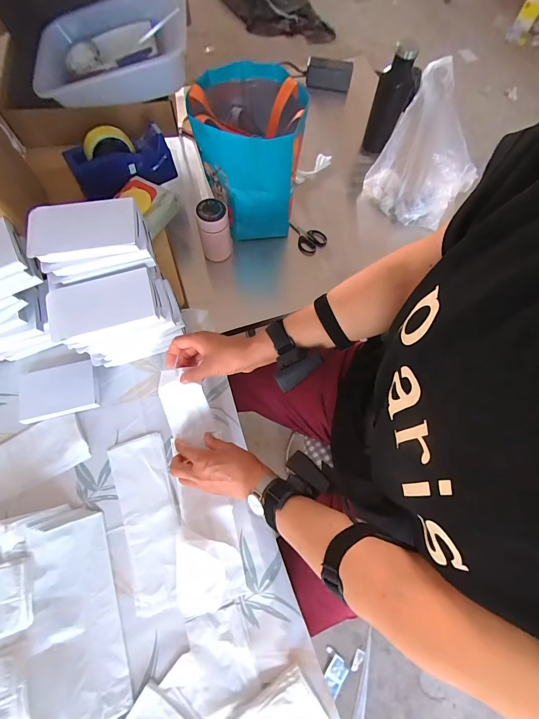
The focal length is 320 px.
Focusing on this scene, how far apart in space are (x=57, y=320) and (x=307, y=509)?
1.384ft

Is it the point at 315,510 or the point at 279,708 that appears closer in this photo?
the point at 315,510

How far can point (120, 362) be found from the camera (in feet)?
1.906

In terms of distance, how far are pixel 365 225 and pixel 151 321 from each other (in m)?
0.613

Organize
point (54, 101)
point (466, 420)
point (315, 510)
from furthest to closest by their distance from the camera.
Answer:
point (54, 101), point (315, 510), point (466, 420)

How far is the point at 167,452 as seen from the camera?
1.773 feet

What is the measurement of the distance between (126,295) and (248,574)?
0.457 metres

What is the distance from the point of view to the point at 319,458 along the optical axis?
0.613m

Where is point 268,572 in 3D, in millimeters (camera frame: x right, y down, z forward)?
(-1, 325, 490)

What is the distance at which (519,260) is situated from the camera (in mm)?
198

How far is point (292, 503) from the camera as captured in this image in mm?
390

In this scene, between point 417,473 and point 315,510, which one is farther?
point 315,510

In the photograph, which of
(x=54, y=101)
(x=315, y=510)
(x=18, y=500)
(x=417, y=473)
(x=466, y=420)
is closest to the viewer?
(x=466, y=420)

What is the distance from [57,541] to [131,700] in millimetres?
230

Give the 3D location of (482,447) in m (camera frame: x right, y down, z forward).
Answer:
(0.135, 0.056, 0.203)

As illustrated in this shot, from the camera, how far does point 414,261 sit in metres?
0.366

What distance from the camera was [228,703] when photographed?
0.426 m

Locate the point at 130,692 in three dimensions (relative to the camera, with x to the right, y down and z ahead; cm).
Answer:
(-18.7, 44.7, 43.0)

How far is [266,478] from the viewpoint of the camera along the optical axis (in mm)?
434

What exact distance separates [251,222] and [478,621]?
2.317 ft

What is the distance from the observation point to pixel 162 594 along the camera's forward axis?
1.544 feet

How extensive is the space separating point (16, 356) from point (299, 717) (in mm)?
710

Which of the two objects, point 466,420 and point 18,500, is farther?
point 18,500
